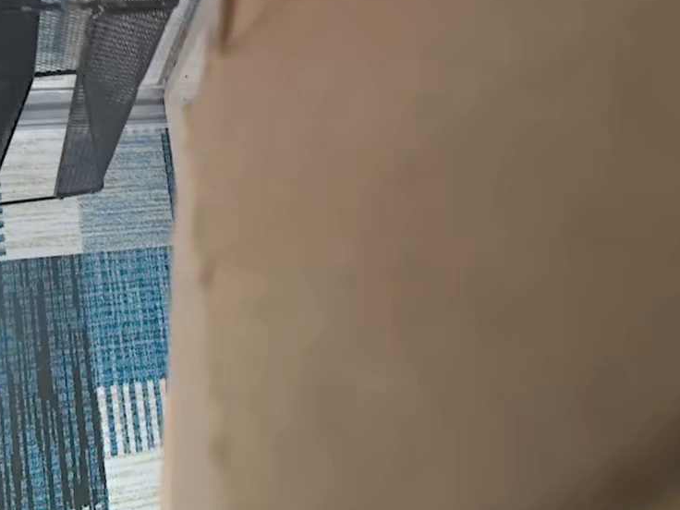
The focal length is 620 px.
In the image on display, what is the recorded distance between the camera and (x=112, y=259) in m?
0.671

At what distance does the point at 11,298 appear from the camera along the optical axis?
0.610 metres

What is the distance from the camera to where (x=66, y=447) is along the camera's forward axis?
1.990 ft

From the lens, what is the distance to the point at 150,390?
660 mm

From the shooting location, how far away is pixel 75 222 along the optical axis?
0.660m

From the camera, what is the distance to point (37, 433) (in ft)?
1.955

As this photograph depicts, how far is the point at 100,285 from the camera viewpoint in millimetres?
658

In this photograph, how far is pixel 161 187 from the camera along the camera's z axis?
0.717 meters

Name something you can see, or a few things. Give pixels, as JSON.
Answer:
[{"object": "cardboard", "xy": [588, 281]}]
